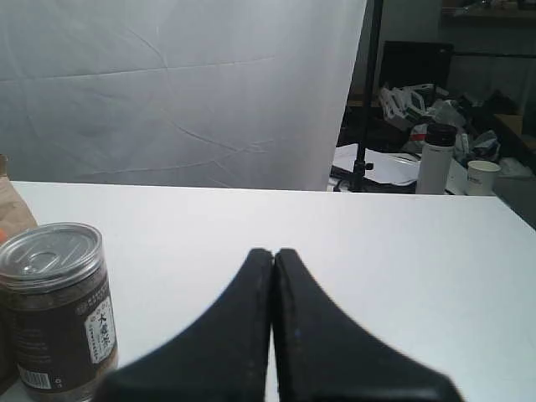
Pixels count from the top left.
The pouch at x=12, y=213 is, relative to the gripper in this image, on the left.
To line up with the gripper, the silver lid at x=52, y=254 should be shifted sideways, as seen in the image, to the right.
